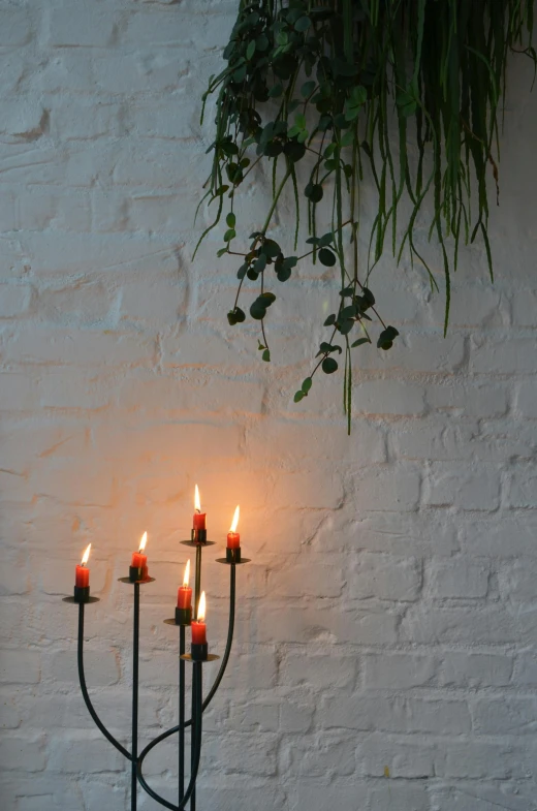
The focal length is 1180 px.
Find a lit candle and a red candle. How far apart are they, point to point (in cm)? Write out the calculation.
Lit candle: pixel (185, 590), depth ≈ 175.9 cm
Red candle: pixel (199, 623), depth ≈ 170.1 cm
Gap across the image ≈ 4.6 cm
Depth gap = 175.9 − 170.1 = 5.8 cm
Straight-line distance = √(gap across the image² + depth gap²) = √(4.6² + 5.8²) = 7.4 cm
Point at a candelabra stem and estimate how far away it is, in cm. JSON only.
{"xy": [134, 692], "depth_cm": 186.5}
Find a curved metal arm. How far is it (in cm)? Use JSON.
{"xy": [218, 677], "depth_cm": 189.0}
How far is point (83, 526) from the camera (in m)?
2.015
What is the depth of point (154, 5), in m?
2.018
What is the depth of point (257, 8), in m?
1.884
